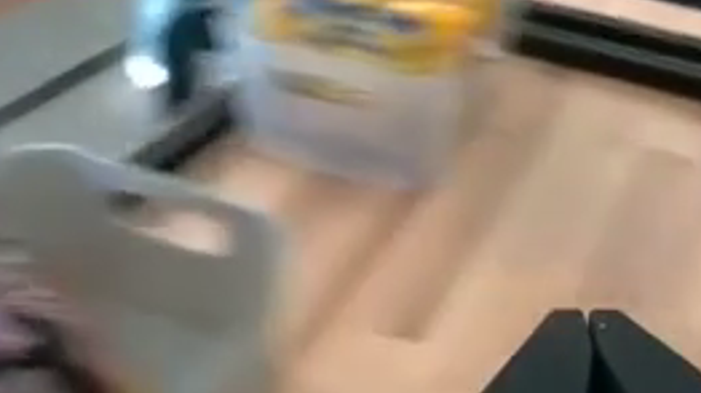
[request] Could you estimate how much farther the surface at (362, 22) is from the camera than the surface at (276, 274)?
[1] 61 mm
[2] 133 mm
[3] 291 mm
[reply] 2
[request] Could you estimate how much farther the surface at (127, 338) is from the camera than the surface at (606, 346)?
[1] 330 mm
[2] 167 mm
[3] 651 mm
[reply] 1
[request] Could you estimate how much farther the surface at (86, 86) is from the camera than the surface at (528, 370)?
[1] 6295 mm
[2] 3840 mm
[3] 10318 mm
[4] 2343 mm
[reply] 4
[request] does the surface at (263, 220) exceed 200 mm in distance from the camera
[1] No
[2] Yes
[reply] 2
